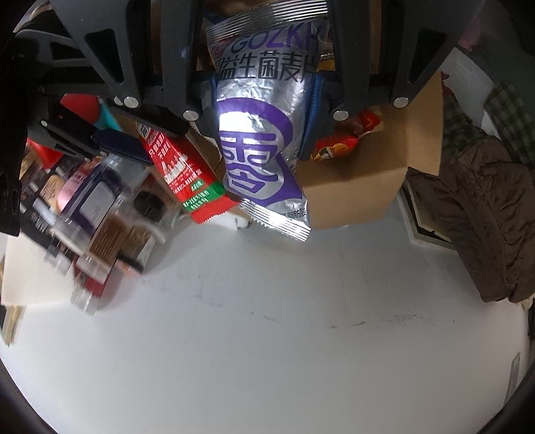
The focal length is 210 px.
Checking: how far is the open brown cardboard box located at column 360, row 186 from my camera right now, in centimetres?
20.4

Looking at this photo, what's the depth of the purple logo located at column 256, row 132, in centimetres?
7.3

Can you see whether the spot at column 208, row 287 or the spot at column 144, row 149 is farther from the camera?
spot at column 208, row 287

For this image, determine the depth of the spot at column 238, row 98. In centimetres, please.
6.8

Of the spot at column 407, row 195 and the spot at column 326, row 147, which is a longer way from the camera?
spot at column 407, row 195

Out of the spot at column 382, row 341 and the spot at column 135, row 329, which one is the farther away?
spot at column 382, row 341

